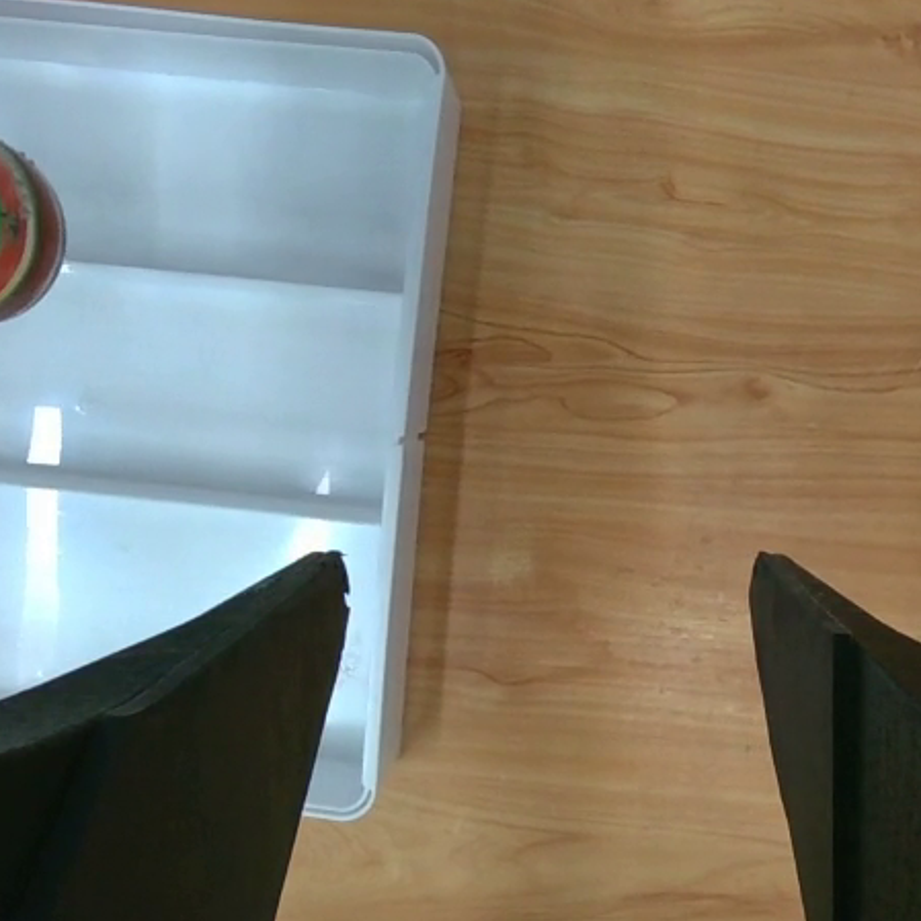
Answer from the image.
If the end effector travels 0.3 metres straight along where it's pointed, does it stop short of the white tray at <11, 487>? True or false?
False.

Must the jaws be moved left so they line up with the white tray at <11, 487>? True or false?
True.

